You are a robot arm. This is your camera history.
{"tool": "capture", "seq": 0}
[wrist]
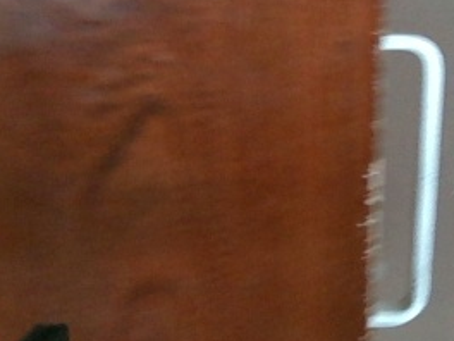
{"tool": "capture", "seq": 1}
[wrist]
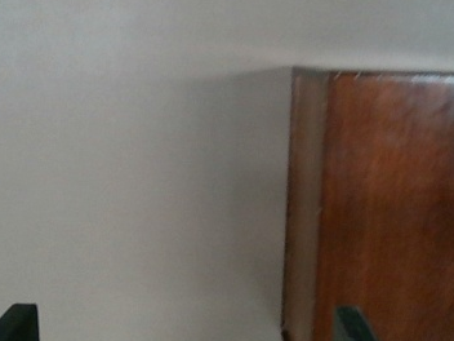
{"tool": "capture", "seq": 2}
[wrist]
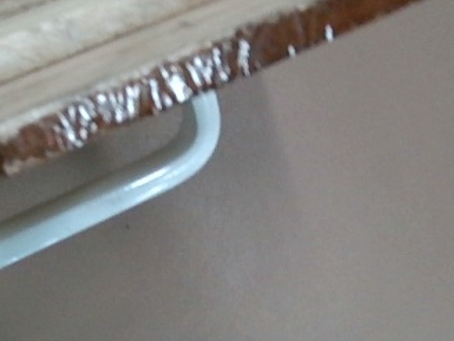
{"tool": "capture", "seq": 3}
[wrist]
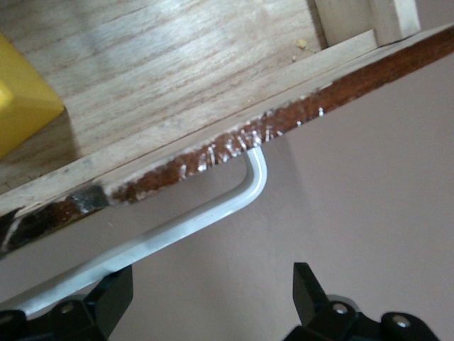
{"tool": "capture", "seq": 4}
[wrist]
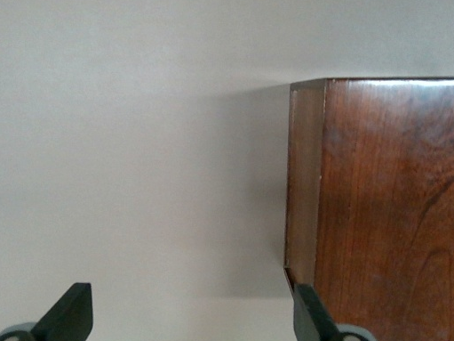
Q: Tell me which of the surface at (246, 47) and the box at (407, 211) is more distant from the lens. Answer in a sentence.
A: The more distant is the surface at (246, 47).
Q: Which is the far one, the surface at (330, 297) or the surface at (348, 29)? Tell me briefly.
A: The surface at (348, 29), by depth.
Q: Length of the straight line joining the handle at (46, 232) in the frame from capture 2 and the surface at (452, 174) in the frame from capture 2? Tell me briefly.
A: About 292 millimetres, straight-line.
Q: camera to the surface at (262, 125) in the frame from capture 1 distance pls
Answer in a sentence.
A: That's 612 millimetres.
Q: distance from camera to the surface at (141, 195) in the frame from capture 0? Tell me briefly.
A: Close to 313 millimetres.
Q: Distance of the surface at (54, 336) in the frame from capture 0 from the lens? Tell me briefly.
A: 153 millimetres.
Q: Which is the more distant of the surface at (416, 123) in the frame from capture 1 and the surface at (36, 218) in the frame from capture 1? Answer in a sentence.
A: I think the surface at (36, 218) in the frame from capture 1.
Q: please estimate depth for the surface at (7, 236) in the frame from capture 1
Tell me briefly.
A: Close to 645 millimetres.
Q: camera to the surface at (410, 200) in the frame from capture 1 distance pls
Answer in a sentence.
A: Its depth is about 414 millimetres.
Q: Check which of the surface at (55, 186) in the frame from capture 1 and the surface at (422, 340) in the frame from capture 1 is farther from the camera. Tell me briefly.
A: The surface at (55, 186) in the frame from capture 1.
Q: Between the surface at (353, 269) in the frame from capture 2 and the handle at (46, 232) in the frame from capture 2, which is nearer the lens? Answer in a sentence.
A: It looks like the handle at (46, 232) in the frame from capture 2 is nearer.
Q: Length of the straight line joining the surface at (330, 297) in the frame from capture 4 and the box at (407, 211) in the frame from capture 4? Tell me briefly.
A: Straight line: 142 millimetres.
